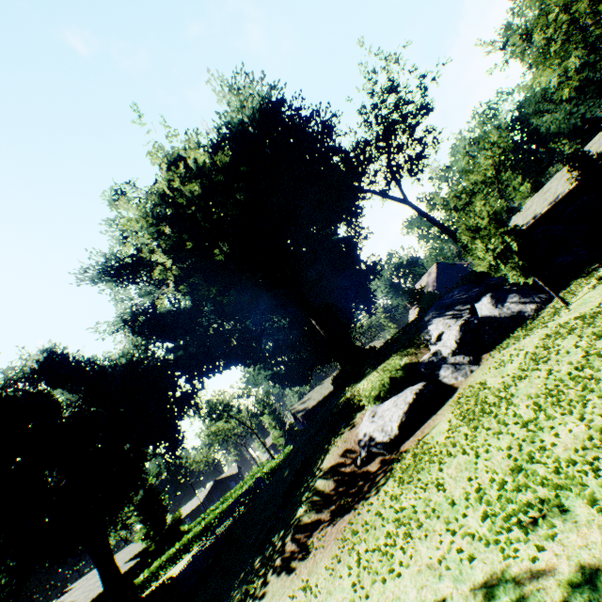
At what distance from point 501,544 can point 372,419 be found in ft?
29.1

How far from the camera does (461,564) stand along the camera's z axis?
423 centimetres

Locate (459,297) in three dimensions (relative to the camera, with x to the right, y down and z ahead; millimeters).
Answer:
(8565, -178, 16266)

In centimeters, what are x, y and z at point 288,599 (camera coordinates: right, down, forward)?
(-30, 698, 704)

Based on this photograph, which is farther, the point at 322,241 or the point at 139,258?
the point at 322,241

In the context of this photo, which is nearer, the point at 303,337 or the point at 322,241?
the point at 322,241

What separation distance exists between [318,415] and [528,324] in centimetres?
1629

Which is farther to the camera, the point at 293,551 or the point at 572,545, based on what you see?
the point at 293,551

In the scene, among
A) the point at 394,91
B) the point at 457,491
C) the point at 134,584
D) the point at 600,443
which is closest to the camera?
the point at 600,443

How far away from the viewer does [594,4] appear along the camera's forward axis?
31.2 meters

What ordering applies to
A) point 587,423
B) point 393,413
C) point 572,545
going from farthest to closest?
point 393,413, point 587,423, point 572,545

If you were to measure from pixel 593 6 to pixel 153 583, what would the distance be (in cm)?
8734

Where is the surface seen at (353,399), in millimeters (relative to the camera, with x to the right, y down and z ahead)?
(2981, 5613, 17188)

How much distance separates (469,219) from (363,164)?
2118 cm

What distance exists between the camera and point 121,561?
47094 millimetres

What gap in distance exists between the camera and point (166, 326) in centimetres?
3008

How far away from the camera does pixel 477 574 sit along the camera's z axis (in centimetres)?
390

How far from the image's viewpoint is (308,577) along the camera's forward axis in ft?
23.9

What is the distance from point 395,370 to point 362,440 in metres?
3.63

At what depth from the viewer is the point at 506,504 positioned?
14.9 feet

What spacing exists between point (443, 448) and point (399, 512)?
2151 millimetres

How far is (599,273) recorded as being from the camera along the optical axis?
37.9 ft

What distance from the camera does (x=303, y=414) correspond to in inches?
1909
